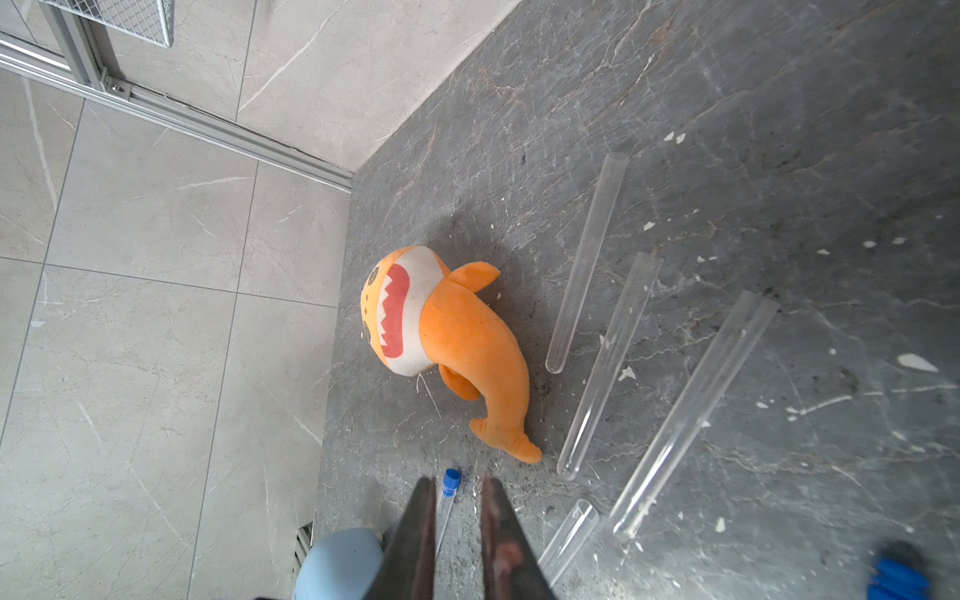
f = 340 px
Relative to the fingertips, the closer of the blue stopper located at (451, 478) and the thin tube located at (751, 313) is the thin tube.
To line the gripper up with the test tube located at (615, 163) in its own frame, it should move 0.105 metres to the right and 0.063 metres up.
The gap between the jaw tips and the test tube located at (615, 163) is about 0.226 metres.
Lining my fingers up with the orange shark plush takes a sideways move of 0.031 metres to the left.
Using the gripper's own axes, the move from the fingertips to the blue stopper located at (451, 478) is 0.012 metres to the left, 0.200 metres down and 0.156 metres forward.
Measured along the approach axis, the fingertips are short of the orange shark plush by 0.180 metres.
